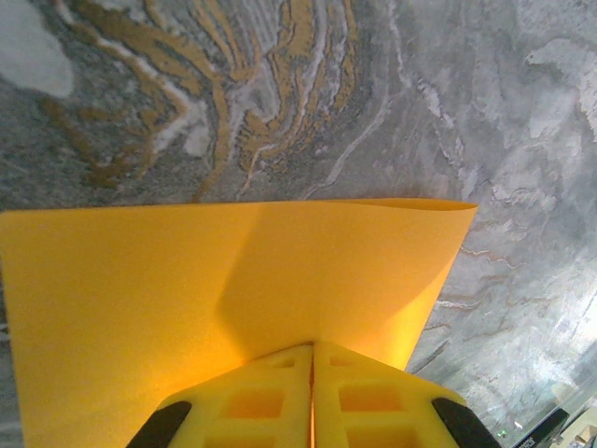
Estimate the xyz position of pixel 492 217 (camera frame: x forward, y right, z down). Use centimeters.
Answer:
(11.6, 6.0, -0.2)

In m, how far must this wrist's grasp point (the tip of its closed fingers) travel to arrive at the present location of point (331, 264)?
0.03

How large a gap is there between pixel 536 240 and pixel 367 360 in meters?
0.11

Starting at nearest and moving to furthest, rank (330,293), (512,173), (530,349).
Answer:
(330,293) < (512,173) < (530,349)

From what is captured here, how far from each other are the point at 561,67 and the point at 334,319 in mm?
93

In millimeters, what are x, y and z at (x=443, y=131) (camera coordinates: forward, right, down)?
(84, 32, -21)

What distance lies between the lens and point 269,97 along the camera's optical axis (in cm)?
5.7

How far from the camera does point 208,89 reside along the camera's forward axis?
51 millimetres

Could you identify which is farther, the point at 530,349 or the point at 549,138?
the point at 530,349

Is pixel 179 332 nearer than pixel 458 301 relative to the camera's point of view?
Yes

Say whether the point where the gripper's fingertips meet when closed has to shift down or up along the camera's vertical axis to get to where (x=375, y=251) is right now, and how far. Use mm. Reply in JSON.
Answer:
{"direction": "up", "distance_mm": 29}

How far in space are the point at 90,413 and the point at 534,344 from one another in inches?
9.35

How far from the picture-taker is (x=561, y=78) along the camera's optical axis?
103 mm

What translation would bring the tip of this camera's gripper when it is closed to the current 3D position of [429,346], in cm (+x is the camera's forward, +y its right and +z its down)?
(3.9, 4.4, 0.9)

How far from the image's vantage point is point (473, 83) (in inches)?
3.25

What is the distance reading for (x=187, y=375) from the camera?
0.236 ft

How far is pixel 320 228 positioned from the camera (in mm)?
73

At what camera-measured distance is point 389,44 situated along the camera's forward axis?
0.214 ft

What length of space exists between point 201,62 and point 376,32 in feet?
0.10

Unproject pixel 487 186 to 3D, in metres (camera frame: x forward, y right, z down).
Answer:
(0.106, 0.053, -0.011)

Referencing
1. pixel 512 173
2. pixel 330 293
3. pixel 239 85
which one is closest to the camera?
pixel 239 85

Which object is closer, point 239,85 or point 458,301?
point 239,85

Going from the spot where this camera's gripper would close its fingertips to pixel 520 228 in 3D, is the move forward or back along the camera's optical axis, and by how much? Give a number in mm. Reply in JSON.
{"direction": "forward", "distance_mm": 39}

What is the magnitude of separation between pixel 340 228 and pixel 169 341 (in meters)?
0.04

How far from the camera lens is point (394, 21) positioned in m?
0.06

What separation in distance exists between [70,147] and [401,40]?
0.186 ft

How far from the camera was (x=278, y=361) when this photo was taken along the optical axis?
0.08m
